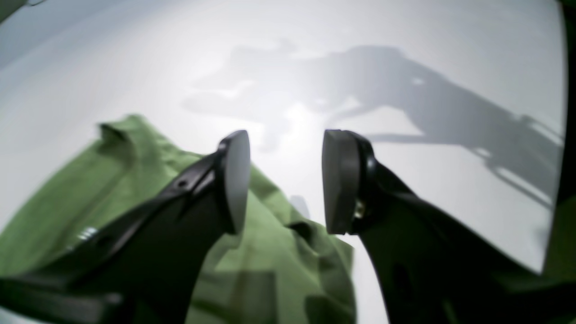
| the spot at pixel (364, 65) distance to camera (cm) | 30.1 |
| the spot at pixel (514, 96) vs the spot at pixel (52, 249) closest | spot at pixel (52, 249) |
| farther-by the spot at pixel (464, 50) vs the spot at pixel (349, 223) (cm) | 22.9 |
| distance from camera to the spot at pixel (548, 192) (cm) | 21.3 |
| depth to the spot at pixel (496, 103) (cm) | 26.8 |
| straight-line distance the spot at pixel (52, 249) to the spot at pixel (364, 65) (cm) | 35.1 |
